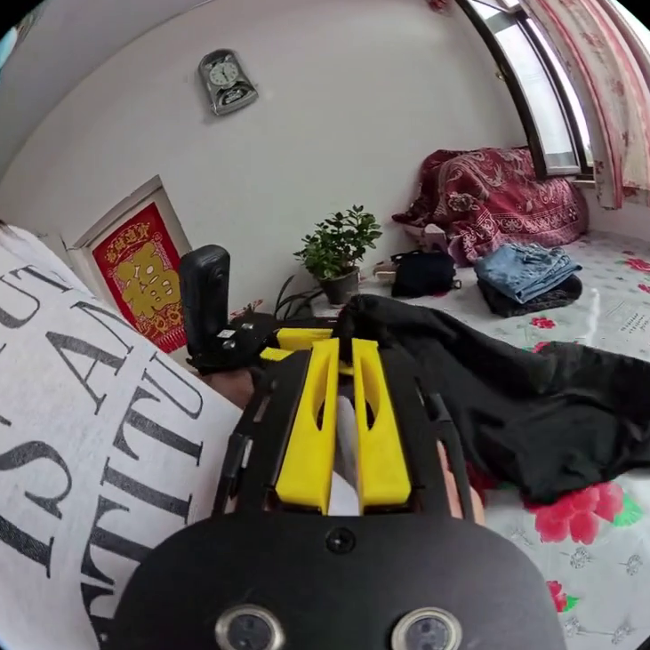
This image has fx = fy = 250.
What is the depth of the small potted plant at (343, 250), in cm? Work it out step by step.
Real size ≈ 42.6 cm
Edges: (315, 279), (374, 220)
Apparent size = √((374 - 315)² + (279 - 220)²) = 83 px
Depth = focal length × real size / apparent size = 250 × 42.6 / 83 = 128.3 cm
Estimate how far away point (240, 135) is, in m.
1.233
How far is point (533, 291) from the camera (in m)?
0.735
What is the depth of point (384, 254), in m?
1.712
